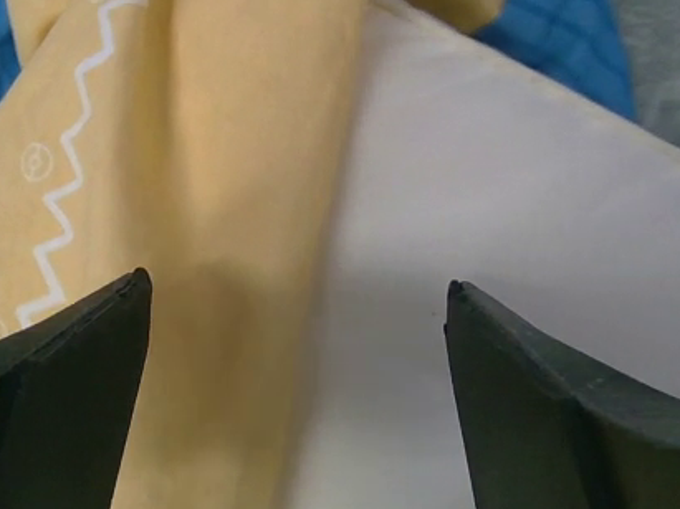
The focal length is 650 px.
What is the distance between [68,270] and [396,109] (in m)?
0.10

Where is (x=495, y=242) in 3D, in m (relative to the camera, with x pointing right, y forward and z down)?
(0.039, 0.163, -0.003)

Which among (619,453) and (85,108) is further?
(85,108)

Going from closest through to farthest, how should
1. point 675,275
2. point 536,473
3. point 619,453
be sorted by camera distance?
point 619,453
point 536,473
point 675,275

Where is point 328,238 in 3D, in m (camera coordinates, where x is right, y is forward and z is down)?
(-0.003, 0.168, -0.004)

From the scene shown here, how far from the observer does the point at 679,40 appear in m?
0.22

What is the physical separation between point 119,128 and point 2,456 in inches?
4.09

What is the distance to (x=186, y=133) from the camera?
17.2 centimetres

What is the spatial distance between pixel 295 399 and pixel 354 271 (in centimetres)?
3.6

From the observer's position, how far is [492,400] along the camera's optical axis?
4.42 inches

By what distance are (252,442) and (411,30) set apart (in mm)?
113

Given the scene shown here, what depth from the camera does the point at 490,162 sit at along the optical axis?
6.46 inches

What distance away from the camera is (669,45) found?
0.23 m

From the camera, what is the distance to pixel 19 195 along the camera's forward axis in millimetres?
182

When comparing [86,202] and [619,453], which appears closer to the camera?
[619,453]

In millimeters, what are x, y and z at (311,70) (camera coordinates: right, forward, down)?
(-7, 163, -47)

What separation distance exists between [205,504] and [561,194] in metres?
0.12

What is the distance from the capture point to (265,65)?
0.17 metres

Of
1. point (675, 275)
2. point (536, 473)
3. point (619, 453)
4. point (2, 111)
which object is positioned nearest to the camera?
point (619, 453)

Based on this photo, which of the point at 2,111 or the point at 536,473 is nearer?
the point at 536,473

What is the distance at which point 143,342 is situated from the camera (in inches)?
5.59

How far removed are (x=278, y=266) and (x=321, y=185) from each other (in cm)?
2.3

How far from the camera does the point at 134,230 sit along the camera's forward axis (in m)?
0.17
